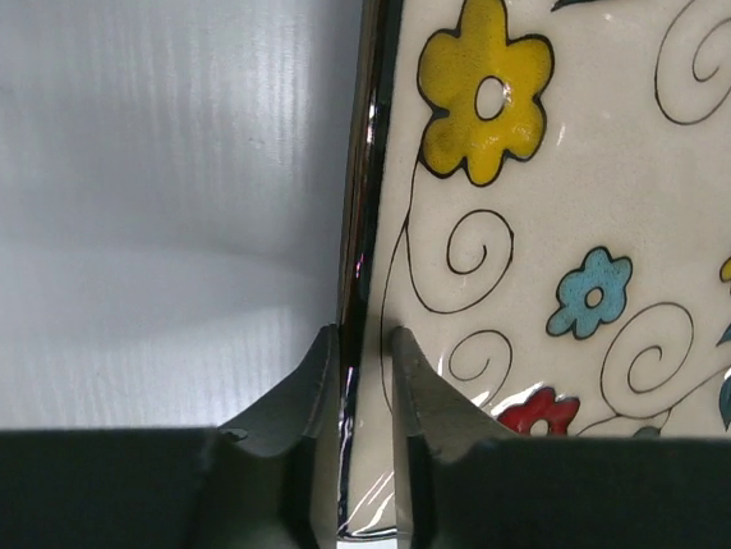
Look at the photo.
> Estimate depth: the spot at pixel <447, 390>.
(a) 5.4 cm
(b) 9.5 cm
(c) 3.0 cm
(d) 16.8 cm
b
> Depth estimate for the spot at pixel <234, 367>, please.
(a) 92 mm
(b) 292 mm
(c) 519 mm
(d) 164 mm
d
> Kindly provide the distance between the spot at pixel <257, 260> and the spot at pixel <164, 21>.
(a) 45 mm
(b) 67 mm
b
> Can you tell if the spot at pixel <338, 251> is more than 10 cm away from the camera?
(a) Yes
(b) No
a
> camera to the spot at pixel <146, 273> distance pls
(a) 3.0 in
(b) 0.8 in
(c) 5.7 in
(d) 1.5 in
c
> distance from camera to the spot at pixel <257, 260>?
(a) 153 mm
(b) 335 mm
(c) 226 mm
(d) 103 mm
a
